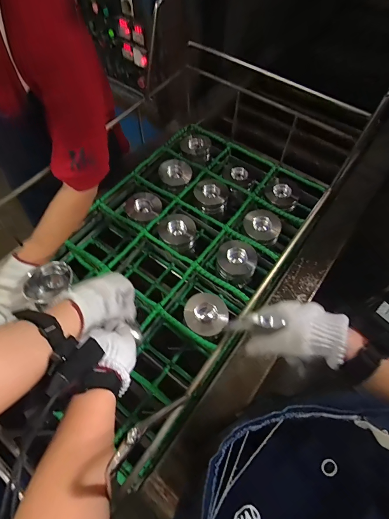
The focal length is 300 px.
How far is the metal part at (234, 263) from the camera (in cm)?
73.6
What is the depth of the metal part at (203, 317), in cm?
66.1
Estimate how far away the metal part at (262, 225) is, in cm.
78.1
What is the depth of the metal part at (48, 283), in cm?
59.7
